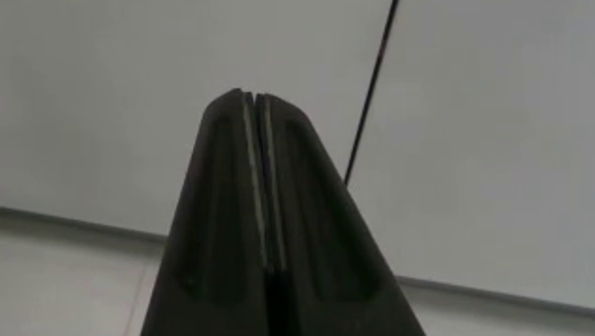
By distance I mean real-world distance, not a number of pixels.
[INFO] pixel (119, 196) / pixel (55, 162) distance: 8 cm
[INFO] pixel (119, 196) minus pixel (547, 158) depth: 10 cm
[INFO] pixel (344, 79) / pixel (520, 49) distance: 13 cm
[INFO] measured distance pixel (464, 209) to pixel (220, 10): 32 cm
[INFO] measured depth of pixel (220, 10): 44 cm
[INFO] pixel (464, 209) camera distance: 62 cm
